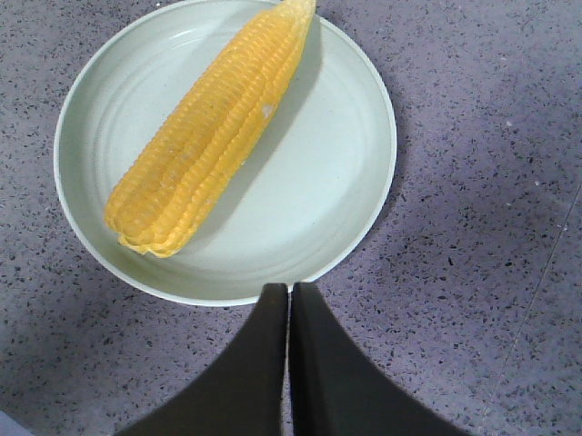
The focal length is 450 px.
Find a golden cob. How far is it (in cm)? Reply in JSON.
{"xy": [175, 183], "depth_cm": 22.6}
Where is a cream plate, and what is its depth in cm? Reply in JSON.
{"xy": [306, 197], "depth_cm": 27.0}
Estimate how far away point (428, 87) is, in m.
0.300
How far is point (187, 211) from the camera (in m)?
0.229
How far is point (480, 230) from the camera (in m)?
0.270
